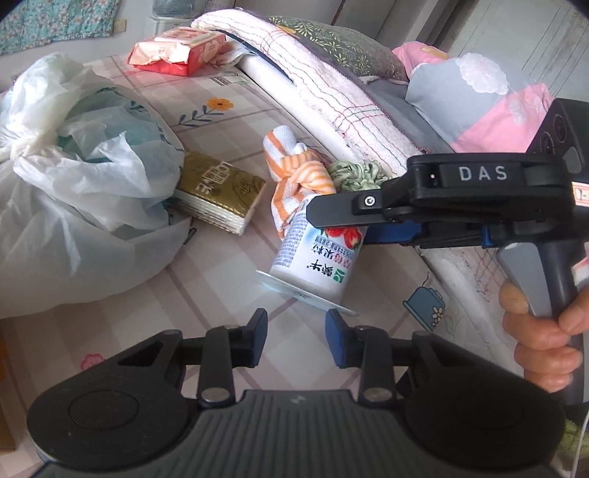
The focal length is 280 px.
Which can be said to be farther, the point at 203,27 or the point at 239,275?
the point at 203,27

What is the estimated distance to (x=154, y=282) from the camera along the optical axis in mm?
169

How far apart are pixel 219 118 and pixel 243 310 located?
0.792 ft

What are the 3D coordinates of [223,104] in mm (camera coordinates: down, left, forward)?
(-194, 97, 320)

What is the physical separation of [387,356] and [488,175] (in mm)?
75

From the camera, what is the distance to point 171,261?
0.182m

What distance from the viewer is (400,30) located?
229.5 centimetres

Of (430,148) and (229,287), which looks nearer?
(229,287)

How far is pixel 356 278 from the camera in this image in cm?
22.8

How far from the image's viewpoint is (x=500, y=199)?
0.084 meters

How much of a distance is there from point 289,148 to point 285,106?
210 millimetres

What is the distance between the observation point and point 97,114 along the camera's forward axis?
13.1 cm

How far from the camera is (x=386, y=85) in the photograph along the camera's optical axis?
527 millimetres

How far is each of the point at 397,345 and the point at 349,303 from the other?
0.124m

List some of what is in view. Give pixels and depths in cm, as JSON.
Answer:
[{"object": "knotted orange-striped towel", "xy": [295, 177], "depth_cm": 21.1}, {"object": "red wipes pack", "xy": [180, 52], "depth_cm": 30.8}, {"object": "tied white plastic bag", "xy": [81, 177], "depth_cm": 10.8}, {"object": "folded blanket", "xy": [331, 92], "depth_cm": 33.3}, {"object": "gold tissue pack", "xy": [221, 191], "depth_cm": 19.3}, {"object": "white strawberry yoghurt cup", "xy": [313, 265], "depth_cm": 14.9}]

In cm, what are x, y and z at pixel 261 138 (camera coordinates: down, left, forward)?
(-13.0, 4.1, 29.7)

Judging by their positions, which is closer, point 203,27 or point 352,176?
point 352,176

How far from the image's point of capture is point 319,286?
0.149 metres
